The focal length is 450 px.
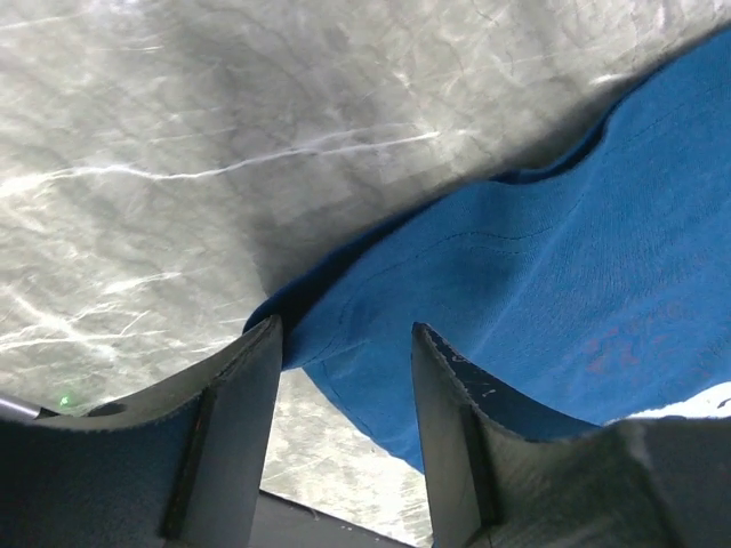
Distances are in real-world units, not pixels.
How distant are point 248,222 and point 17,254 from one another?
0.073 meters

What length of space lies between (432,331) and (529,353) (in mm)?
117

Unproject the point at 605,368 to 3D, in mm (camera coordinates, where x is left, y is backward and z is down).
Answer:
(-139, -254, 52)

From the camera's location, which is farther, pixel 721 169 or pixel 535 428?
pixel 721 169

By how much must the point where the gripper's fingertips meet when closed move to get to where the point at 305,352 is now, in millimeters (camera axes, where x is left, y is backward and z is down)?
(18, -33, 13)

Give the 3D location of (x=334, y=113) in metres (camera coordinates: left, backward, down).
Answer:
(0.008, -0.126, -0.046)

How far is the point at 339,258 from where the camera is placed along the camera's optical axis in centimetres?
16.3

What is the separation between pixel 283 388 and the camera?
8.60 inches

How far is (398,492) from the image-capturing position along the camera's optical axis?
0.345 m

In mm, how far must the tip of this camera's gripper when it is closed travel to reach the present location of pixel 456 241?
52

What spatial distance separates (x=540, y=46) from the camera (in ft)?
0.403

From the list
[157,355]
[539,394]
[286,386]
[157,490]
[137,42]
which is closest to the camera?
[157,490]

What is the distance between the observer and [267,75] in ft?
0.381

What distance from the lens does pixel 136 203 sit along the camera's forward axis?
0.444 feet

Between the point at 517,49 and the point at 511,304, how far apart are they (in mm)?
106

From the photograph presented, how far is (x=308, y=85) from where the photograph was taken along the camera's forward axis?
0.392ft

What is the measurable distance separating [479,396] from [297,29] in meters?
0.096

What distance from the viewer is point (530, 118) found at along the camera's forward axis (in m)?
0.138

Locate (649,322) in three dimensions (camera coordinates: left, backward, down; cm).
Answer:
(-14.8, -22.9, 2.4)

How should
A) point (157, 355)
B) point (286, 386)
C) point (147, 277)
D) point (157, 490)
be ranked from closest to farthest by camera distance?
point (157, 490)
point (147, 277)
point (157, 355)
point (286, 386)

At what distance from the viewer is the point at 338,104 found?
0.409ft

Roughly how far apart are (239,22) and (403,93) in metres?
0.046

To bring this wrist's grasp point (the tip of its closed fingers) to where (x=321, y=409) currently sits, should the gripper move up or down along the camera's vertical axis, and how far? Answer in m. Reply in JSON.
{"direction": "down", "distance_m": 0.053}

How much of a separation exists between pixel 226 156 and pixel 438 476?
0.102m

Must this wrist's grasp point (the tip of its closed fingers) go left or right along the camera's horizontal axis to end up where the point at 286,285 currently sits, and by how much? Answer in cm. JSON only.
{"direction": "left", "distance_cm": 2.3}

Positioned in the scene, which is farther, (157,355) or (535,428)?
(157,355)

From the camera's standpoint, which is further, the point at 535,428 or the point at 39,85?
the point at 39,85
